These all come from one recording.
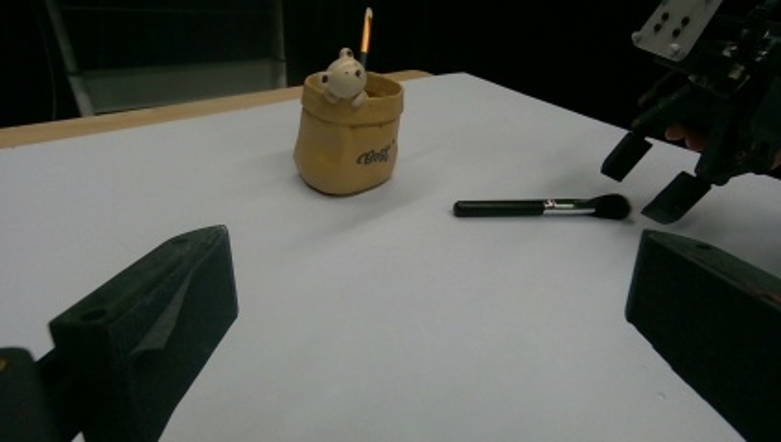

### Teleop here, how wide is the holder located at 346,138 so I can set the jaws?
Best guess: 0.076 metres.

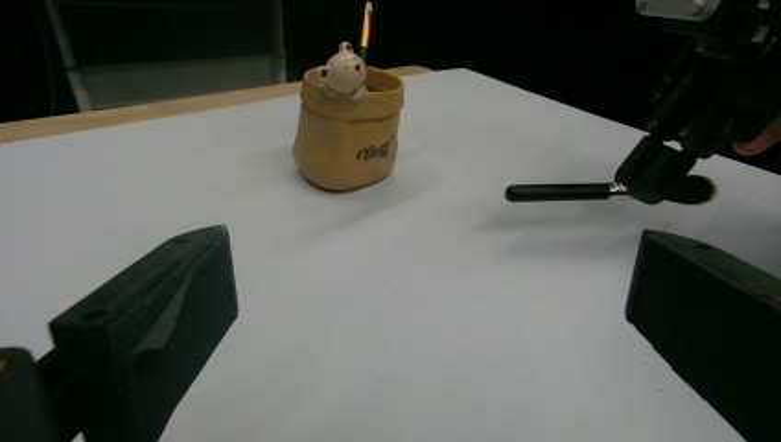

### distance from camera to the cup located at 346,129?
0.283 metres from the camera.

